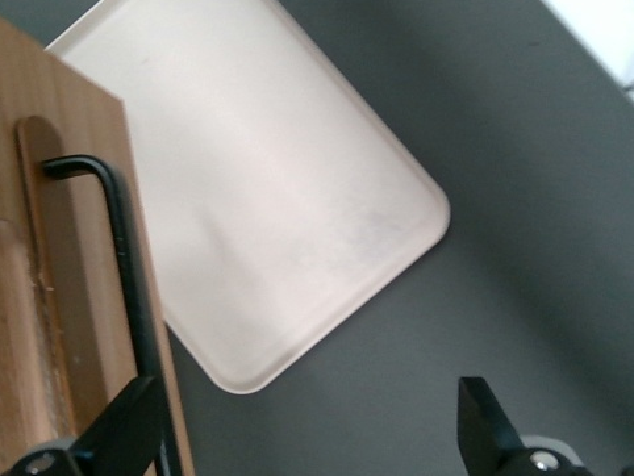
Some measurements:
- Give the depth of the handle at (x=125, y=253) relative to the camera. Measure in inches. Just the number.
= 8.7
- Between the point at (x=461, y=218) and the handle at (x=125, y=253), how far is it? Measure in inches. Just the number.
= 12.8
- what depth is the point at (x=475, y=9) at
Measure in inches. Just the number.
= 18.2
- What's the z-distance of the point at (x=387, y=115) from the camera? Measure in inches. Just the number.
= 18.6
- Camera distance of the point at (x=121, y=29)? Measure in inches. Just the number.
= 19.6
